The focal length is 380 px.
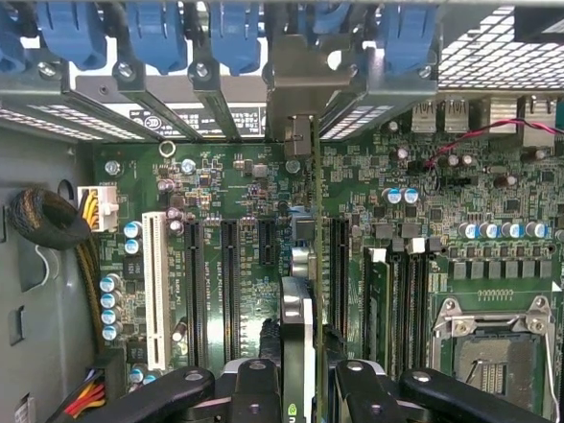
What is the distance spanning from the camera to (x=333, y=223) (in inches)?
8.40

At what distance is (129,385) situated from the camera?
0.686 feet

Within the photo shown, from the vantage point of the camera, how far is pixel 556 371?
228 mm

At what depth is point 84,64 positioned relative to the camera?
0.10 metres

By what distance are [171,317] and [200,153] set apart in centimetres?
9.5

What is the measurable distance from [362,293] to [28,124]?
0.594 ft

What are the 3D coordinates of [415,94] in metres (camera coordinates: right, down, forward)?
(0.038, -0.033, 0.108)

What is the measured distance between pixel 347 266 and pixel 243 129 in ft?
0.31

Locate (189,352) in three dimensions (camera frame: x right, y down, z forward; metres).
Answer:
(-0.053, 0.081, 0.214)

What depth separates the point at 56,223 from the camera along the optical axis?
158mm

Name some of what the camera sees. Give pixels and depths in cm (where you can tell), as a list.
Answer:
- motherboard (233, 176): 21.2 cm
- gpu (299, 302)
- empty CPU socket (491, 353): 22.4 cm

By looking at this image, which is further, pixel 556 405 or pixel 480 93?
pixel 556 405

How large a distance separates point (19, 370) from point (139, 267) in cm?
7.3

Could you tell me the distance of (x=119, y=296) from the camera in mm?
210

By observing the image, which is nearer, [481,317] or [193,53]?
[193,53]

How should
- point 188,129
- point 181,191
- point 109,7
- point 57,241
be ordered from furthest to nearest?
point 181,191
point 188,129
point 57,241
point 109,7

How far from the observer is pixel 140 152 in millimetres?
208

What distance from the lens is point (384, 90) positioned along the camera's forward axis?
0.347ft
